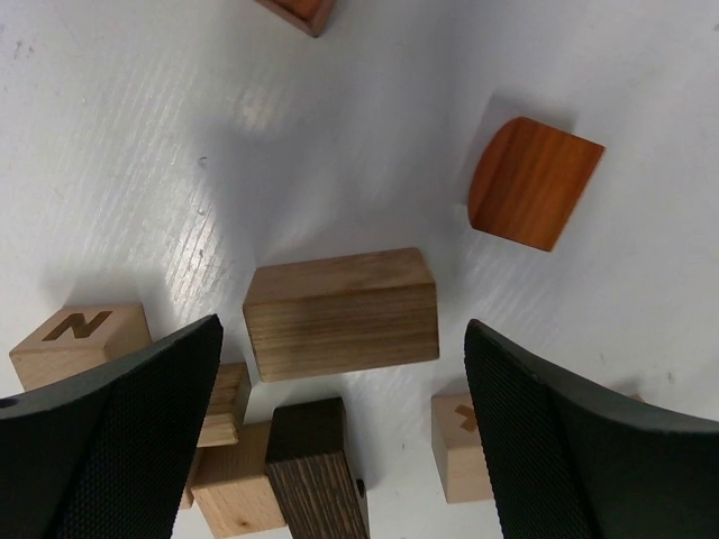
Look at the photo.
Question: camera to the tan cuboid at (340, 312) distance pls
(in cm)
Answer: 13.4 cm

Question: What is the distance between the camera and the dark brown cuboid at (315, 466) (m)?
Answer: 0.160 m

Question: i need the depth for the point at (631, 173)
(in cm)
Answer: 15.2 cm

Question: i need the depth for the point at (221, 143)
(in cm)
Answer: 14.2 cm

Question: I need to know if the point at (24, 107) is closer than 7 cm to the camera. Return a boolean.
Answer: false

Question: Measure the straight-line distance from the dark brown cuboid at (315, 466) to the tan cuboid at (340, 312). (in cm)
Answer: 6.5 cm

